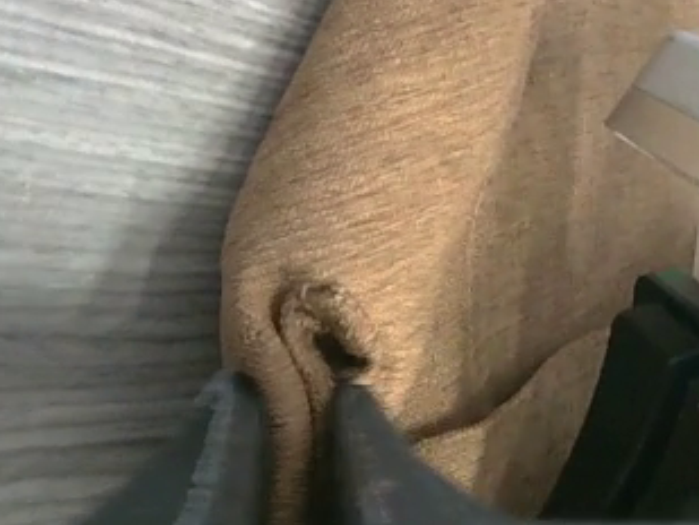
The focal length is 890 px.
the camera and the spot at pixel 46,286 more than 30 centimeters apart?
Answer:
No
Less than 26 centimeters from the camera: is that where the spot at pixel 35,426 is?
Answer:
Yes
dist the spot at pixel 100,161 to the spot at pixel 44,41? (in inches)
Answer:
0.8
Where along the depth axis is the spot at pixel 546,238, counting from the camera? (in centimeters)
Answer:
23.4
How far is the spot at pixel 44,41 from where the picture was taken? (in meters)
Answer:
0.131
